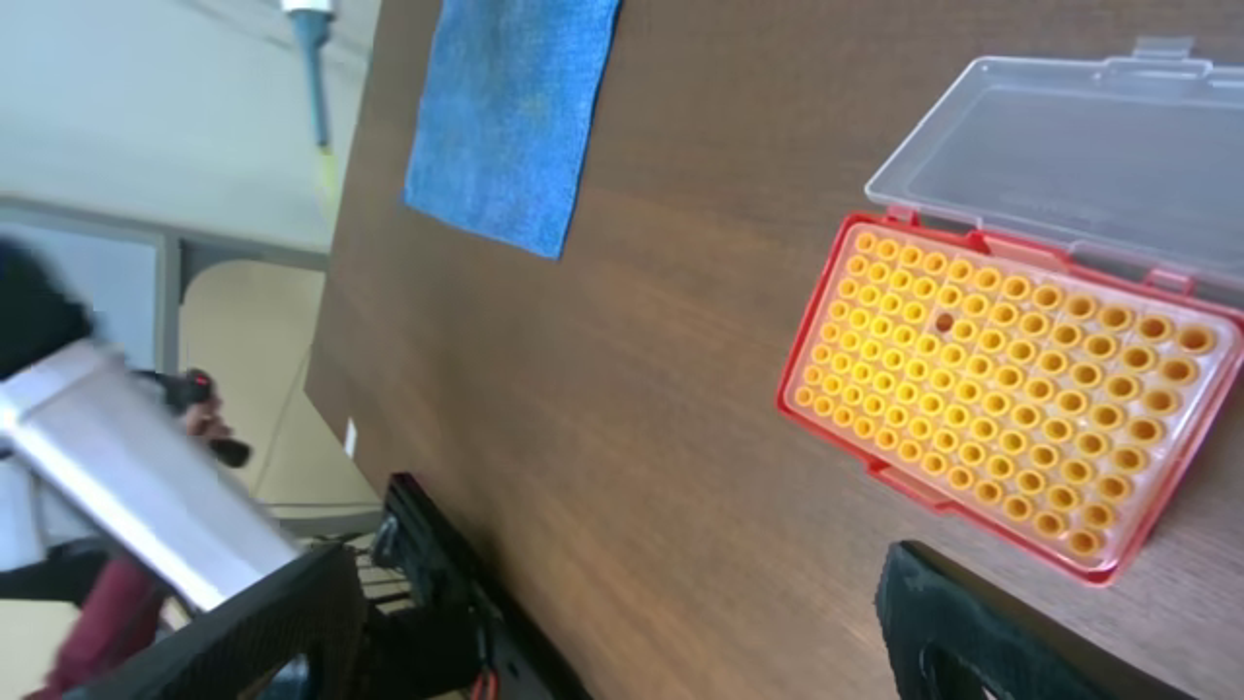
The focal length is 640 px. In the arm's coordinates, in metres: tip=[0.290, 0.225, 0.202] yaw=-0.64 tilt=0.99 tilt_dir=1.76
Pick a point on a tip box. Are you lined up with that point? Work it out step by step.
Tip box: at (1011, 411)
Spot straight below the gripper: (985, 492)
Offset right in the picture ≈ 0.008 m
Offset up in the picture ≈ 0.026 m
Picture right, in the arm's axes = (cos(yaw), sin(yaw)) = (cos(-0.64), sin(-0.64)) = (0.802, -0.597)
Picture up, in the arm's axes = (-sin(yaw), cos(yaw)) = (0.597, 0.802)
Move = offset right * picture right + offset up * picture up = 0.008 * (0.802, -0.597) + 0.026 * (0.597, 0.802) = (0.022, 0.016) m
Target = tip + move = (0.290, 0.225) + (0.022, 0.016) = (0.312, 0.241) m
Length of the move = sqrt(0.022^2 + 0.016^2) = 0.027 m
Lined up (within 0.02 m)? 0.027 >= 0.02, so no
